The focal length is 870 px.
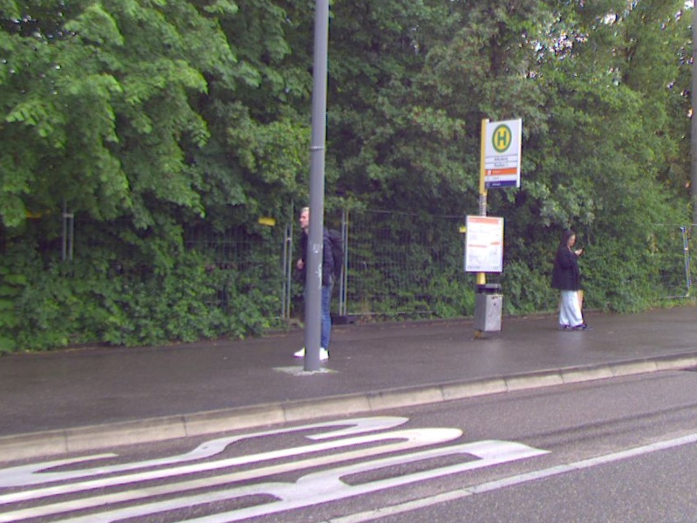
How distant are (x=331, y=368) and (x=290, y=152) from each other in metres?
4.32

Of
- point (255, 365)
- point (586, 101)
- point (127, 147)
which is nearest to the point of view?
point (255, 365)

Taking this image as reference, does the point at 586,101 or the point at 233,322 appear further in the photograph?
the point at 586,101

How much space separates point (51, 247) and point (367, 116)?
563cm

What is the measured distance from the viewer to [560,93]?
57.8ft

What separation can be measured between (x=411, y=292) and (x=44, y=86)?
25.7ft

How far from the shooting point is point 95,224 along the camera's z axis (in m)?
13.1

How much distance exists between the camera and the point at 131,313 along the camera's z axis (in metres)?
12.9

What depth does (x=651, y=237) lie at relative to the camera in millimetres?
19758

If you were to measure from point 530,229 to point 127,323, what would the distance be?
30.7 ft

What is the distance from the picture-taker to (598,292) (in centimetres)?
1854

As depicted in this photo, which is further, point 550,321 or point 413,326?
point 550,321

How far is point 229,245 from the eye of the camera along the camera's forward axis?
14.5 m

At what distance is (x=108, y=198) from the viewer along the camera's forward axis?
1092 centimetres

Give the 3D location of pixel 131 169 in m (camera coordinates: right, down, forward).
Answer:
(-2.65, -1.09, 11.03)

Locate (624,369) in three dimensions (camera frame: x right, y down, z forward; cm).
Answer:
(366, 139, 1122)

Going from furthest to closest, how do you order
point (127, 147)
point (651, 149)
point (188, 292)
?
point (651, 149) → point (188, 292) → point (127, 147)

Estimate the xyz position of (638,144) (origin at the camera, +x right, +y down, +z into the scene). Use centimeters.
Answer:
(724, -281, 2089)

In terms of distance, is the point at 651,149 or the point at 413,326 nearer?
the point at 413,326

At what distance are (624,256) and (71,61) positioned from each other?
44.6 ft

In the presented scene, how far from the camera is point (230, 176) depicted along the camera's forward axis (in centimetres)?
1309

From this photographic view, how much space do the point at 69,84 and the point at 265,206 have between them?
4.80m

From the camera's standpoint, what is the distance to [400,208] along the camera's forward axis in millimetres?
19028
